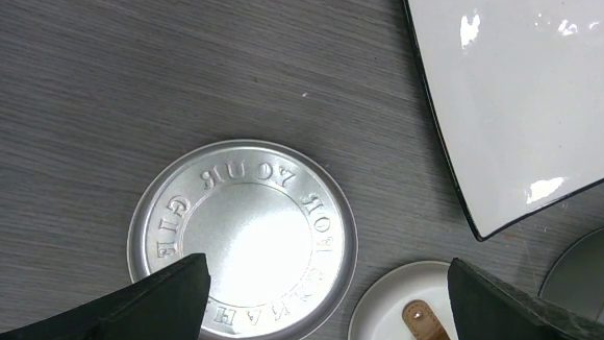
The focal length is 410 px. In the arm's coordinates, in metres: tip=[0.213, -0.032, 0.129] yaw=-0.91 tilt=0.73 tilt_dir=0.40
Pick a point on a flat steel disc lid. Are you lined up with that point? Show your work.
Flat steel disc lid: at (245, 242)
Spot straight below the gripper: (288, 211)
Gap right in the picture ≈ -0.028 m
Gap up in the picture ≈ -0.019 m
Picture right, in the arm's axes = (cos(yaw), sin(yaw)) = (cos(-0.91), sin(-0.91)) = (0.614, -0.790)
Picture up, in the arm's axes = (-sin(yaw), cos(yaw)) = (0.790, 0.614)
Move = gap right × picture right + gap up × picture up = -0.028 × (0.614, -0.790) + (-0.019) × (0.790, 0.614) = (-0.032, 0.010) m
Target = tip + move = (0.213, -0.032) + (-0.032, 0.010) = (0.181, -0.022) m
Distance to move = √((-0.032)² + 0.010²) = 0.034 m
Lined up (within 0.02 m)? 0.034 ≥ 0.02, so no
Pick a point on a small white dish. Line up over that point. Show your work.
Small white dish: at (401, 336)
Spot straight below the gripper: (288, 211)
Gap right in the picture ≈ 0.071 m
Gap up in the picture ≈ -0.082 m
Picture right, in the arm's axes = (cos(yaw), sin(yaw)) = (cos(-0.91), sin(-0.91)) = (0.614, -0.790)
Picture up, in the arm's axes = (-sin(yaw), cos(yaw)) = (0.790, 0.614)
Move = gap right × picture right + gap up × picture up = 0.071 × (0.614, -0.790) + (-0.082) × (0.790, 0.614) = (-0.021, -0.106) m
Target = tip + move = (0.213, -0.032) + (-0.021, -0.106) = (0.192, -0.138) m
Distance to move = √((-0.021)² + (-0.106)²) = 0.108 m
Lined up before moving (within 0.02 m)? 0.108 ≥ 0.02, so no
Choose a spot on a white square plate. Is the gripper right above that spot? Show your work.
White square plate: at (542, 80)
Spot straight below the gripper: (288, 211)
Gap right in the picture ≈ 0.166 m
Gap up in the picture ≈ 0.085 m
Picture right, in the arm's axes = (cos(yaw), sin(yaw)) = (cos(-0.91), sin(-0.91)) = (0.614, -0.790)
Picture up, in the arm's axes = (-sin(yaw), cos(yaw)) = (0.790, 0.614)
Move = gap right × picture right + gap up × picture up = 0.166 × (0.614, -0.790) + 0.085 × (0.790, 0.614) = (0.169, -0.079) m
Target = tip + move = (0.213, -0.032) + (0.169, -0.079) = (0.382, -0.111) m
Distance to move = √(0.169² + (-0.079)²) = 0.187 m
Lined up (within 0.02 m)? 0.187 ≥ 0.02, so no
